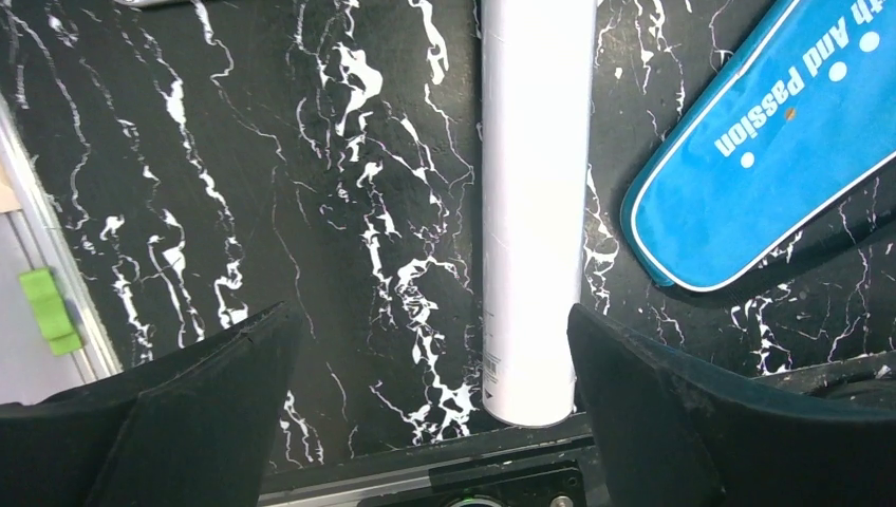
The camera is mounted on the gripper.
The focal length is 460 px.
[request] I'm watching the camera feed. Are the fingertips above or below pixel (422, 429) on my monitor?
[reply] above
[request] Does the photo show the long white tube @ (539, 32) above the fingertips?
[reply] yep
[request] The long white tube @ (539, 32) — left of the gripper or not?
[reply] nope
